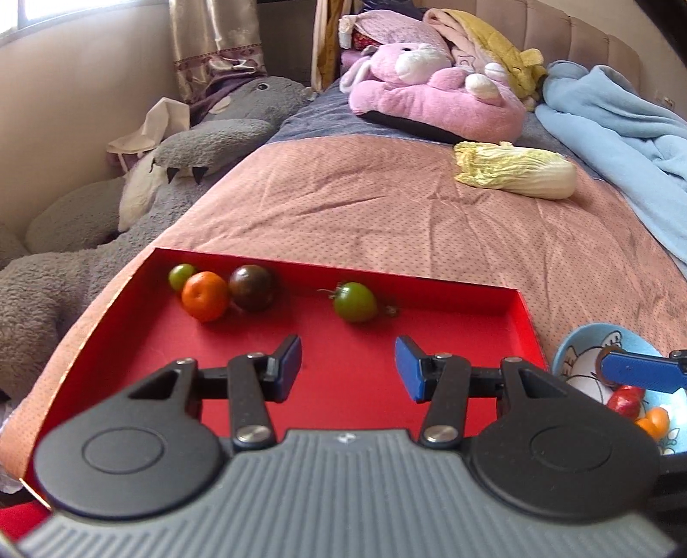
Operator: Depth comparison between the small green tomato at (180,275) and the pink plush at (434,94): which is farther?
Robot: the pink plush
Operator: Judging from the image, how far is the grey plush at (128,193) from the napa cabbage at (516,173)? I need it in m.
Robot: 0.947 meters
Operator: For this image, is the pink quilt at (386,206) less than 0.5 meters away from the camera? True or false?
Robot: true
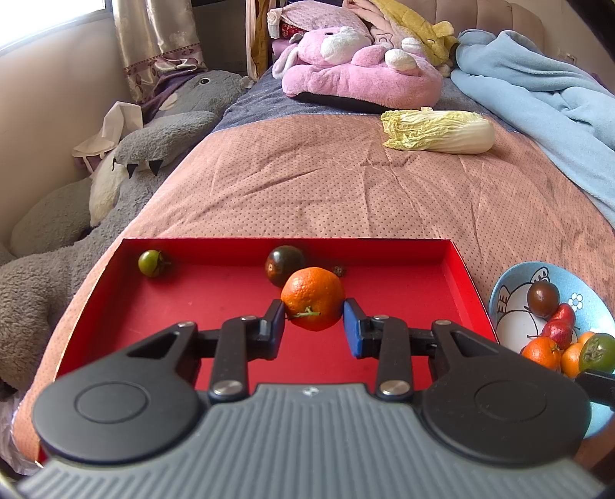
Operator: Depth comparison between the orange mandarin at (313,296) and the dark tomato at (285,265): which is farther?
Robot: the dark tomato
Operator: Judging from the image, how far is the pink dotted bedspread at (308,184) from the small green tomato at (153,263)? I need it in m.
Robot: 0.214 meters
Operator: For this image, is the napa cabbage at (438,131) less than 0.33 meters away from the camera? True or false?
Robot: false
